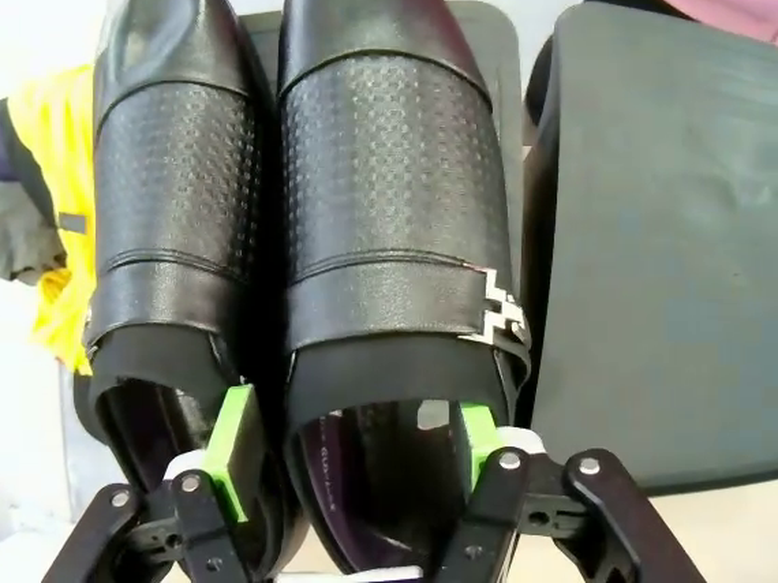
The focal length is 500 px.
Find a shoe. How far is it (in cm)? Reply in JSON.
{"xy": [399, 240], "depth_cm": 13.7}
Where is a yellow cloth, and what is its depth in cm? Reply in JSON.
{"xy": [51, 111], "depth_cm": 53.2}
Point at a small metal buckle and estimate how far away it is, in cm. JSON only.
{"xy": [505, 317], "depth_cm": 14.0}
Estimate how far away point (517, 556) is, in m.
0.287
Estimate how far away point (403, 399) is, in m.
0.121
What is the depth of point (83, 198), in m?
0.584
